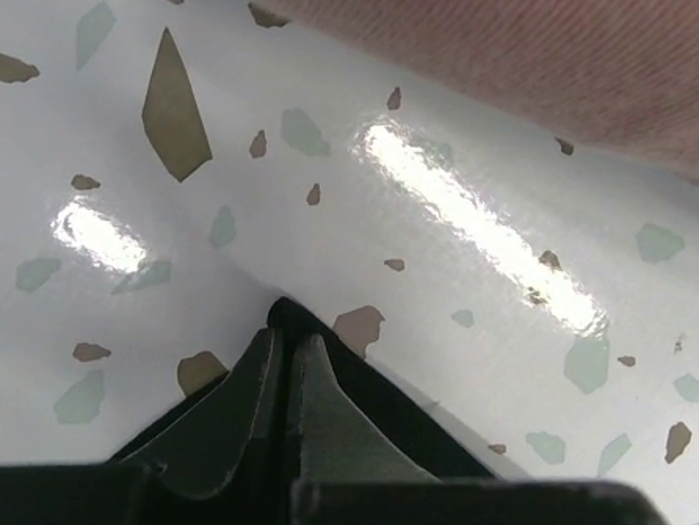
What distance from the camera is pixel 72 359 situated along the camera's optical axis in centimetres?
14.7

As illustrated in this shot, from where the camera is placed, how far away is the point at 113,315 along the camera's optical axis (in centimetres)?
14.6

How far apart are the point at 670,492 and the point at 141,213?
166 millimetres

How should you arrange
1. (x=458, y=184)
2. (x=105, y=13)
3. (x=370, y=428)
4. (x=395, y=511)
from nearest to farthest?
(x=395, y=511) → (x=370, y=428) → (x=105, y=13) → (x=458, y=184)

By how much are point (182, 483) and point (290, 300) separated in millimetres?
87

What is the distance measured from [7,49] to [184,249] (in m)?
0.06

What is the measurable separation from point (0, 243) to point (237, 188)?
0.06 m

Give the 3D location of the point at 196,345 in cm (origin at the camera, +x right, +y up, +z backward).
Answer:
(-3.8, -2.1, -15.1)

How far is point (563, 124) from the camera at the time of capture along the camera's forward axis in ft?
0.20

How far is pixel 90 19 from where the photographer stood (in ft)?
0.42

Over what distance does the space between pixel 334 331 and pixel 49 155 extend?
0.08 m

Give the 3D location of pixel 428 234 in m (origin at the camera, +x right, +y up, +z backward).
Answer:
(0.019, 0.007, -0.151)

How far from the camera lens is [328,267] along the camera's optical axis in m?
0.15

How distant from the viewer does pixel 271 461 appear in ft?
0.26

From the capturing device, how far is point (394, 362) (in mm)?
159

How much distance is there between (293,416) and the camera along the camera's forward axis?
0.307 ft

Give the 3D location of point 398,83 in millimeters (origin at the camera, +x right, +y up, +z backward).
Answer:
(11, 41, -141)

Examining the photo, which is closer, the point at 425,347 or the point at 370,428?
the point at 370,428

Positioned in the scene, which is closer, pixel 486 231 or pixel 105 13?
pixel 105 13

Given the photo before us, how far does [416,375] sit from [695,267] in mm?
79

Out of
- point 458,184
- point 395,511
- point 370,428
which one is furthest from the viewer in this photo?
point 458,184

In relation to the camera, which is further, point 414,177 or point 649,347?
point 649,347

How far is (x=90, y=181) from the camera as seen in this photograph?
13.7 cm
